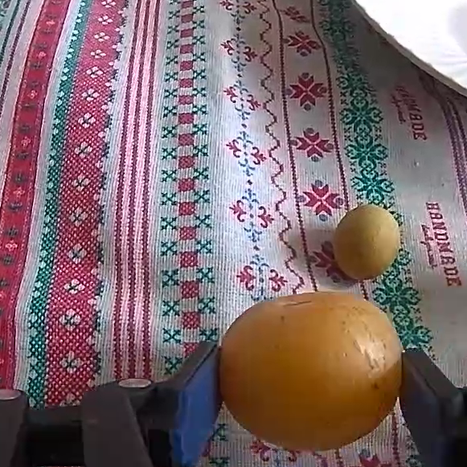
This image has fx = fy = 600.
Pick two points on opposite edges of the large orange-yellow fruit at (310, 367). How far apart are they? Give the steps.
Physical size ≈ 4.1 cm
Endpoints: (308, 451), (312, 292)
Apparent size = √((312 - 308)² + (451 - 292)²) = 159 px
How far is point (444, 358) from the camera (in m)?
0.214
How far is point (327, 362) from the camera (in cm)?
13.9
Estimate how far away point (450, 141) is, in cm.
26.9
